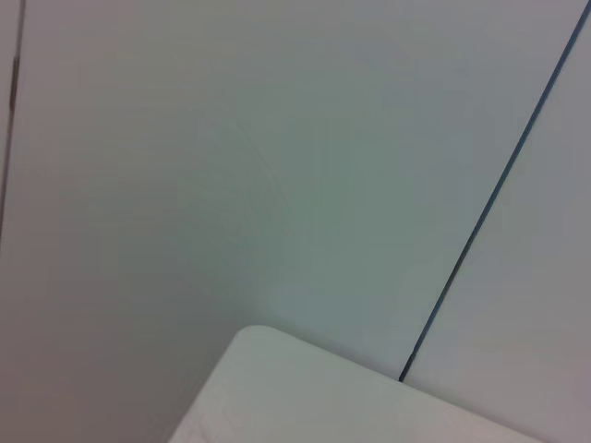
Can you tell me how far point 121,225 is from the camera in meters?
0.500

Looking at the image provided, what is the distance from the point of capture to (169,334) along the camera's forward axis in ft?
1.748

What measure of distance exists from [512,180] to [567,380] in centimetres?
18.3

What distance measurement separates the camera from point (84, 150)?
1.579ft

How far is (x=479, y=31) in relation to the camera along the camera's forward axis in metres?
0.387

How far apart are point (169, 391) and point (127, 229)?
0.173m

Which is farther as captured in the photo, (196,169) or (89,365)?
(89,365)

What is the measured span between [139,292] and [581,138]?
384 mm

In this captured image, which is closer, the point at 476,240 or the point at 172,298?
the point at 476,240

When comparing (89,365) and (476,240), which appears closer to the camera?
(476,240)

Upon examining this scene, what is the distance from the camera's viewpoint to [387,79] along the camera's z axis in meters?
0.410

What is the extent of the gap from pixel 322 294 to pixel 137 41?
0.836ft

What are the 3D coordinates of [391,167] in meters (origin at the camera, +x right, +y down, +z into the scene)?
(0.078, -0.044, 0.433)

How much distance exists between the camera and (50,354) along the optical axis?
570mm

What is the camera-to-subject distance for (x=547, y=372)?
472 millimetres

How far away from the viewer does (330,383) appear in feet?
1.509

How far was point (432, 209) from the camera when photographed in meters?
0.439

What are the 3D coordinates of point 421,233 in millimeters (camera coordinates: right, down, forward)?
(105, 8, 448)

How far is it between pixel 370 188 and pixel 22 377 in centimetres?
41.4

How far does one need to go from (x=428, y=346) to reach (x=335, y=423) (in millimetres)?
115

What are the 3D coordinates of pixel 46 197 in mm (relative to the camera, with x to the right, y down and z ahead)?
(-216, -23, 505)
